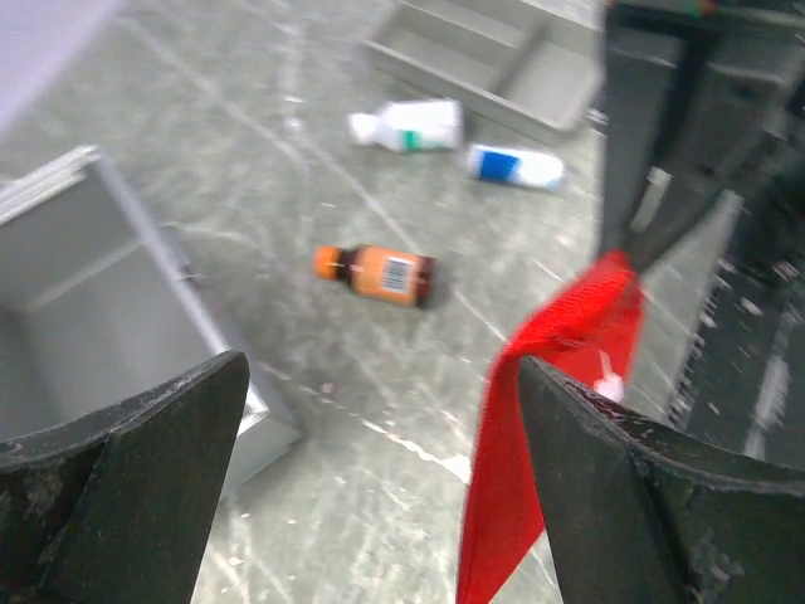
the white bottle at <415, 125> distance from fingertips ... 36.3 cm.
the orange-capped bottle at <381, 273> left/right of gripper ... Left.
the orange-capped bottle at <381, 273> approach-axis distance ahead of gripper ... 19.8 cm.
